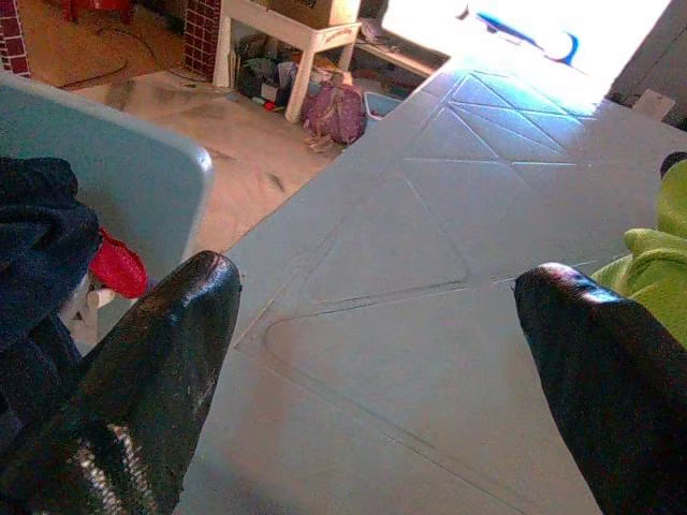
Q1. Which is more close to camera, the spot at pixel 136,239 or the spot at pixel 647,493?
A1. The spot at pixel 647,493

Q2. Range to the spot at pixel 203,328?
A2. About 7.9 cm

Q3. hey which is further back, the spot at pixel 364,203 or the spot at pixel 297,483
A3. The spot at pixel 364,203

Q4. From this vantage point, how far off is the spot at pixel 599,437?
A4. About 7.3 cm

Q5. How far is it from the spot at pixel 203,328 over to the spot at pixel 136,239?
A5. About 40.5 cm

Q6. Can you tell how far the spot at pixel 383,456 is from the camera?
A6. About 12.8 cm

